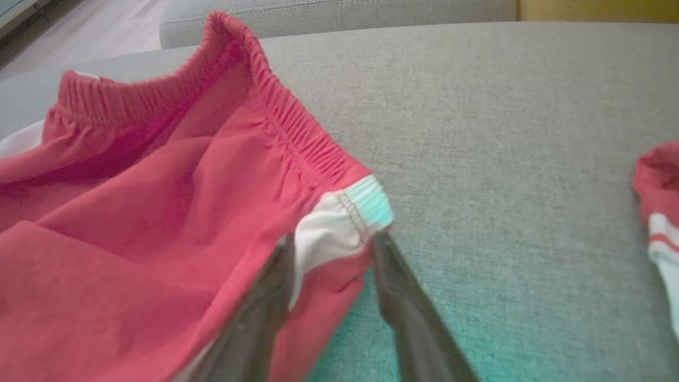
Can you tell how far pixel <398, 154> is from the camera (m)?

Approx. 0.151m.

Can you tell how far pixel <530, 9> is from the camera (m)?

Approx. 0.375m.

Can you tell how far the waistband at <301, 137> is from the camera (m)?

Approx. 0.141m.

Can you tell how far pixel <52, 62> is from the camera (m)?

Approx. 1.388m.

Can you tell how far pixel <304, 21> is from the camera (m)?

Approx. 0.411m.

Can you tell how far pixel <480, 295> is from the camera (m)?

Approx. 0.105m.

